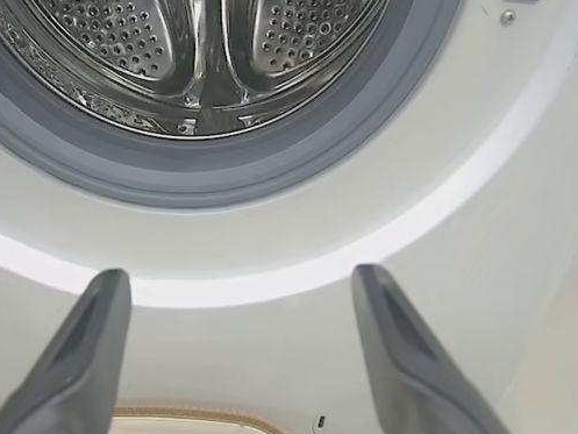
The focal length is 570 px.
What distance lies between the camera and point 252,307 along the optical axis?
1.392ft

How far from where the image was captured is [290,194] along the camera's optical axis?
0.40 m

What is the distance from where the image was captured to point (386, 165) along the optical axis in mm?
392

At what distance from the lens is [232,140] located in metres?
0.40

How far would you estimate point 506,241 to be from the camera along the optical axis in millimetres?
414

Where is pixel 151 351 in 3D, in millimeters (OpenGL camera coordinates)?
(-109, -108, -444)

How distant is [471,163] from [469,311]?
125 mm

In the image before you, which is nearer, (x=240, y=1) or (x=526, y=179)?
(x=526, y=179)

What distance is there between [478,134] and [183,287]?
23.0cm

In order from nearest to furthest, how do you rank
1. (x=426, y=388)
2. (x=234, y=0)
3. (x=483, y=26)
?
(x=426, y=388) → (x=483, y=26) → (x=234, y=0)

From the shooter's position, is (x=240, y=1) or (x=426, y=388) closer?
(x=426, y=388)

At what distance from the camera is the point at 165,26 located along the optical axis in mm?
641

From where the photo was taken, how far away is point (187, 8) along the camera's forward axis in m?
0.64

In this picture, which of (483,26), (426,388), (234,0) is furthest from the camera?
(234,0)

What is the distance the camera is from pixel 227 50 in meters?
0.66

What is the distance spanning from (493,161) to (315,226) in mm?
123

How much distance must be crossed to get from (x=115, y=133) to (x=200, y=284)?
0.13 m

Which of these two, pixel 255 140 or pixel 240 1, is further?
pixel 240 1

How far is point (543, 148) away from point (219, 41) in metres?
0.40

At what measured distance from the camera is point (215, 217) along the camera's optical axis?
0.40 meters

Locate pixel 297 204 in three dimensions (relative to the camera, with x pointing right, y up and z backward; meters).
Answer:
(0.005, 0.008, -0.403)

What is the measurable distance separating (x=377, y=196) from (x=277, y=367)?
0.17 meters

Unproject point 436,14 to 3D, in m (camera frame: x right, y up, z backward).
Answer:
(0.084, 0.116, -0.338)
